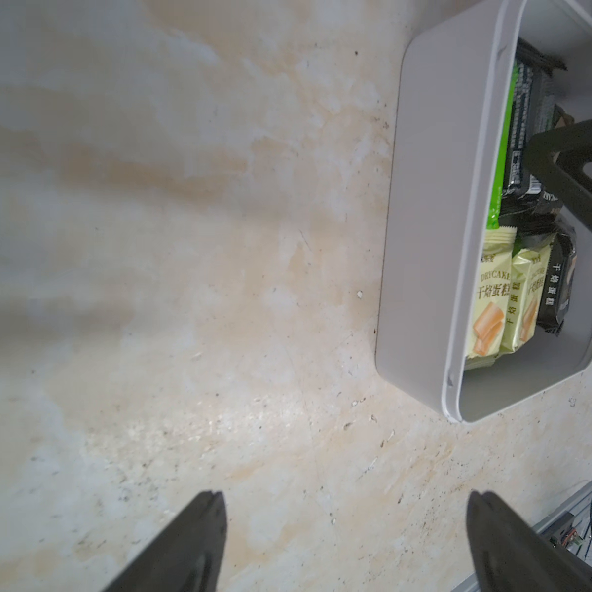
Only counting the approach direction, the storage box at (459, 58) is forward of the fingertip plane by 0.10 m.
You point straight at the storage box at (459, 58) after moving 0.05 m right and 0.11 m up.
